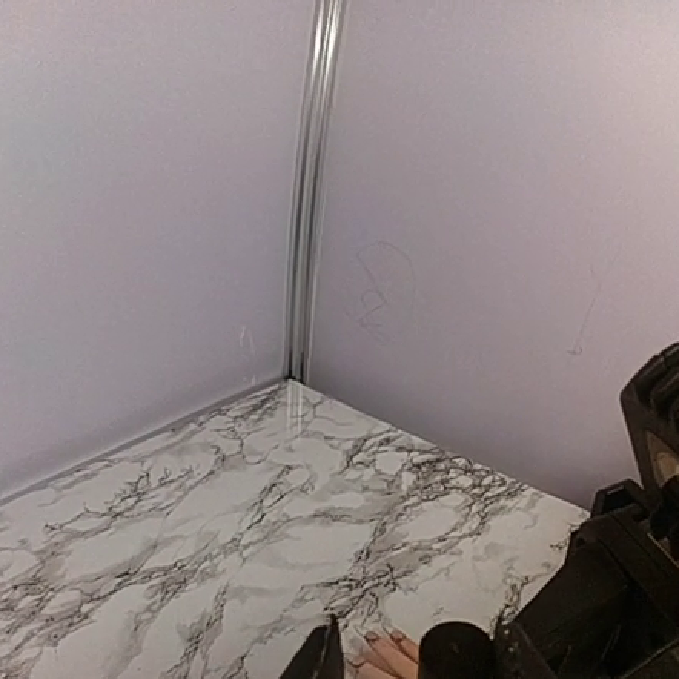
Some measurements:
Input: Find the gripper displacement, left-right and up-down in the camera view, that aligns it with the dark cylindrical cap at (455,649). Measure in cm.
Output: right 0.8 centimeters and down 0.1 centimeters
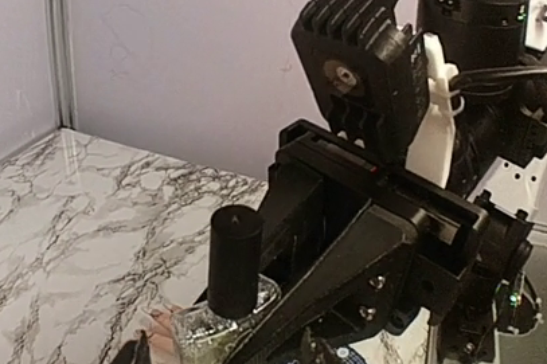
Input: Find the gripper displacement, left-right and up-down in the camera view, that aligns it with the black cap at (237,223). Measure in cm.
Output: right 0.3 centimeters and up 1.1 centimeters
